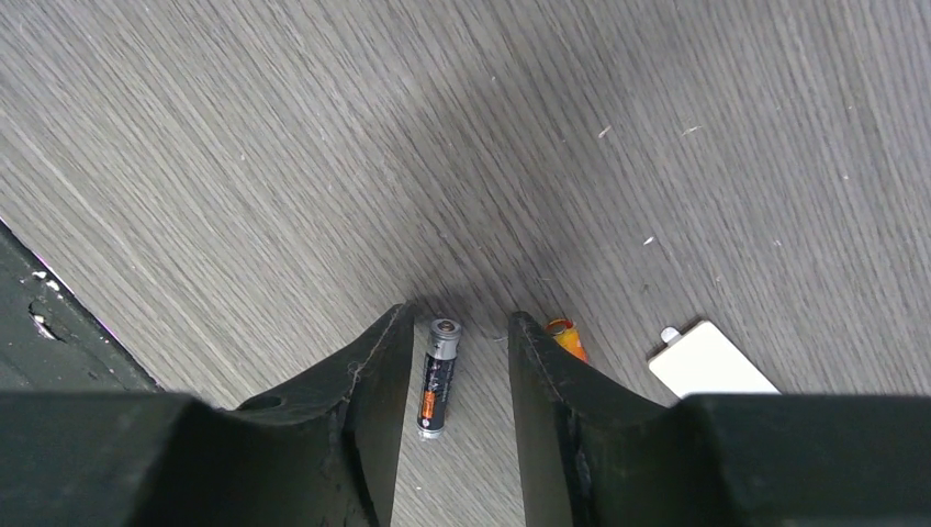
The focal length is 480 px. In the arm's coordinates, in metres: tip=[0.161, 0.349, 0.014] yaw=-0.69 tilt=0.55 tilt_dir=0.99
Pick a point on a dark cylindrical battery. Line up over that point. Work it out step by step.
Dark cylindrical battery: at (444, 328)
Spot straight below the gripper: (459, 315)
Gap right in the image ≈ -0.004 m
Gap up in the image ≈ -0.005 m
Image right, in the arm's axes = (cos(yaw), sin(yaw)) = (cos(-0.69), sin(-0.69)) = (0.771, -0.637)
Image up, in the arm's axes = (-sin(yaw), cos(yaw)) = (0.637, 0.771)
Move = gap right × image right + gap up × image up = -0.004 × (0.771, -0.637) + (-0.005) × (0.637, 0.771) = (-0.006, -0.001) m
Goal = tip + move = (0.161, 0.349) + (-0.006, -0.001) = (0.155, 0.348) m
Length of the move = √((-0.006)² + (-0.001)²) = 0.006 m
Lined up to begin with (within 0.02 m)? 0.006 < 0.02, so yes
